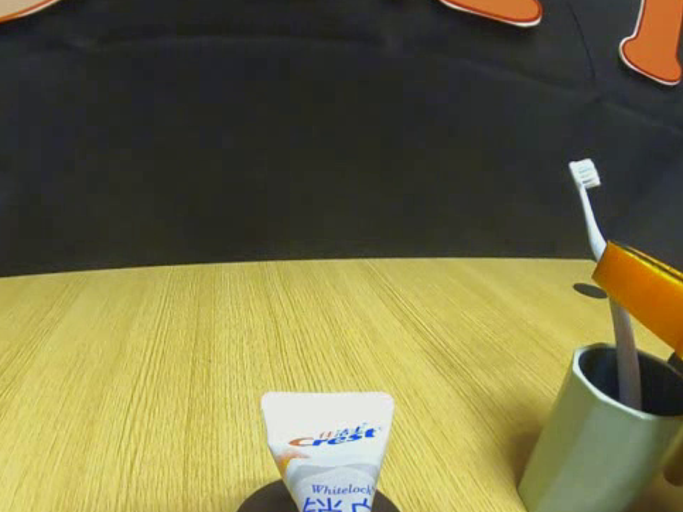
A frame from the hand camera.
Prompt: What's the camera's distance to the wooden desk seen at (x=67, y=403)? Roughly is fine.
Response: about 33 cm

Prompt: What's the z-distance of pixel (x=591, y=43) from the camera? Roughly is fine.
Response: about 56 cm

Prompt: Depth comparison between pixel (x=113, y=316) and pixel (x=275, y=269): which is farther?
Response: pixel (x=275, y=269)

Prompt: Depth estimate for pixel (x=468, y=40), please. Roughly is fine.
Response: about 53 cm

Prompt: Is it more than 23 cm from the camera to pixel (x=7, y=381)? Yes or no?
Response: yes

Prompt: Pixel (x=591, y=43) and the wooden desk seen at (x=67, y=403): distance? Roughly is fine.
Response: about 85 cm

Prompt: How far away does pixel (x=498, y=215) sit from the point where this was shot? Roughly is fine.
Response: about 70 cm

